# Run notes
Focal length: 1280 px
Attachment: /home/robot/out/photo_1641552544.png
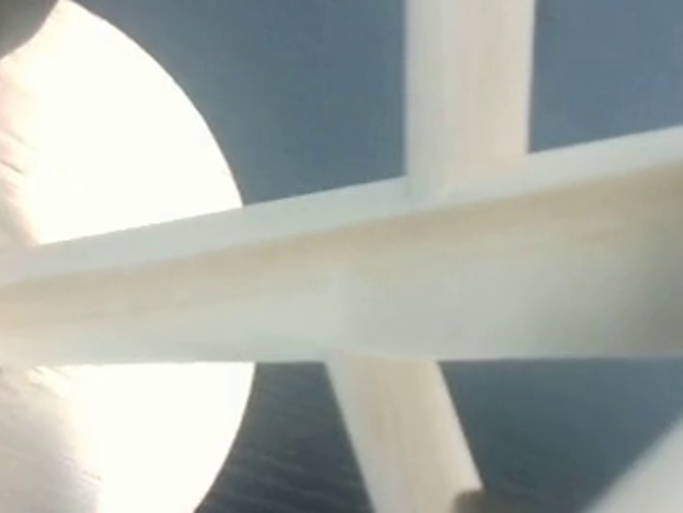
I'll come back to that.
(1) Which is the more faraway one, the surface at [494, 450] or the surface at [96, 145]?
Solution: surface at [494, 450]
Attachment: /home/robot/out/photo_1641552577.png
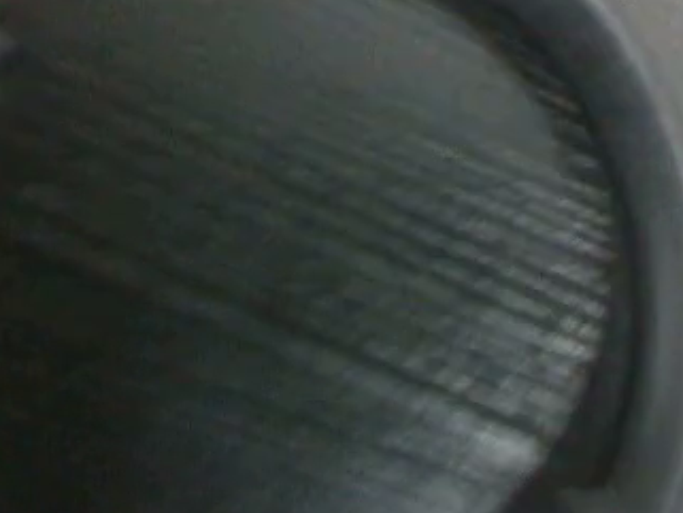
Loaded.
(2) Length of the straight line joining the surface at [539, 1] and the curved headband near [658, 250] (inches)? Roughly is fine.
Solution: 2
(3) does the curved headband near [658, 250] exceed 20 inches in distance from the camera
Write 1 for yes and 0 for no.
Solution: 0
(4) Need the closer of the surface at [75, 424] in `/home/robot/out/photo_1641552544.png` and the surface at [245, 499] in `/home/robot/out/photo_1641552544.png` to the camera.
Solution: surface at [75, 424] in `/home/robot/out/photo_1641552544.png`
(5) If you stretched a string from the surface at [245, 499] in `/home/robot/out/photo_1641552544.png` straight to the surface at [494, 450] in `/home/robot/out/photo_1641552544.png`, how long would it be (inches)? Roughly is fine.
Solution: 3
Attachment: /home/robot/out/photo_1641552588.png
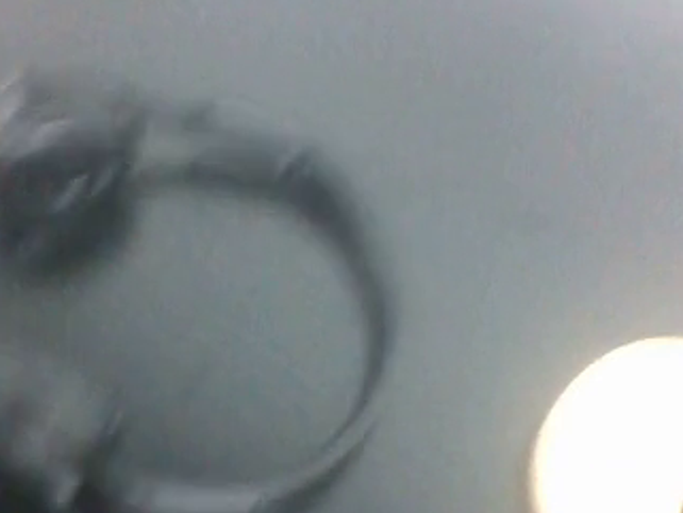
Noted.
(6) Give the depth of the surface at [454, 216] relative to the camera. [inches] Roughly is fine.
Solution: 25
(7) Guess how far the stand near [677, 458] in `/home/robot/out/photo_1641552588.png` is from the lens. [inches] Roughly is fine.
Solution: 22
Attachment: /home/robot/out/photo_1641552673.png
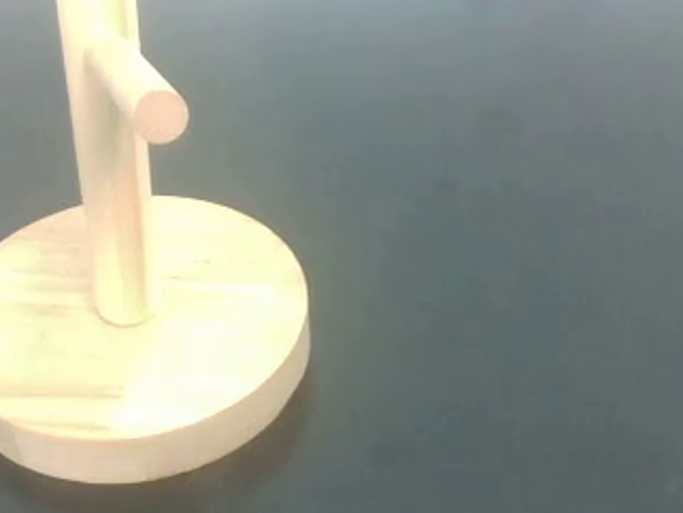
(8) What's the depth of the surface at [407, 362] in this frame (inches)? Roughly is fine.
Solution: 16
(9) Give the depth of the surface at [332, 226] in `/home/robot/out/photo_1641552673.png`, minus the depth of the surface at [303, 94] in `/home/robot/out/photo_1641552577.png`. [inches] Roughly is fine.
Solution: 8
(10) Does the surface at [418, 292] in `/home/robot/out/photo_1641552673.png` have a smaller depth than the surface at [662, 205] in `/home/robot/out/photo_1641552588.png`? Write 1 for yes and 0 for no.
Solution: 1
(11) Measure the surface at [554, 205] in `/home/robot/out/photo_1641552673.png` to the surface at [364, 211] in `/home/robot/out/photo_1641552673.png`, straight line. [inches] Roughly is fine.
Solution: 3
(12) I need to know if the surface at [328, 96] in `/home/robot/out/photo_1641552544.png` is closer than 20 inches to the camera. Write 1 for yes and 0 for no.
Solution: 1
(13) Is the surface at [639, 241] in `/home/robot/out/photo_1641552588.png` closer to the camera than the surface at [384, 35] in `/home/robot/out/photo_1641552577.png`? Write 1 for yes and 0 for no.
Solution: 0
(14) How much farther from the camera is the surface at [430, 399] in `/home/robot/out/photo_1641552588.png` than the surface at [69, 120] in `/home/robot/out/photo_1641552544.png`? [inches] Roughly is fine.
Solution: 13
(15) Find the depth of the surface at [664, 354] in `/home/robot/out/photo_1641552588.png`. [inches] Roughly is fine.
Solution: 23
